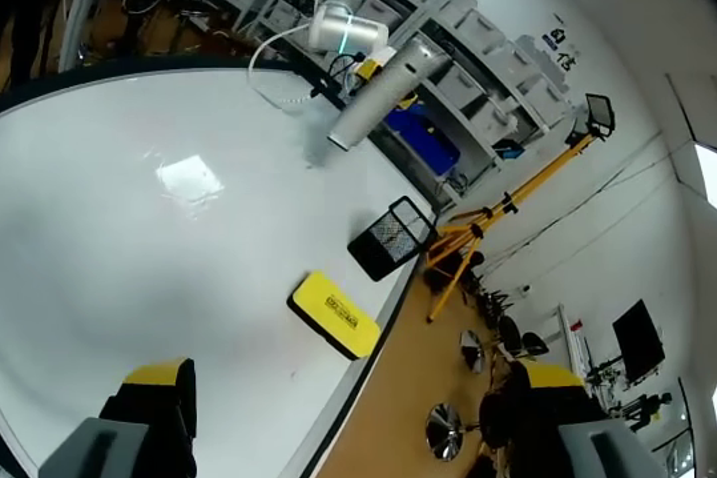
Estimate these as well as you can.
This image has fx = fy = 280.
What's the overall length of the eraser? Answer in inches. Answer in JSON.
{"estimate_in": 4.4}
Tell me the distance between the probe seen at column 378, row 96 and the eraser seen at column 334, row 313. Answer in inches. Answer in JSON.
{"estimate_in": 10.5}
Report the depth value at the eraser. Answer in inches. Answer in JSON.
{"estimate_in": 11.9}
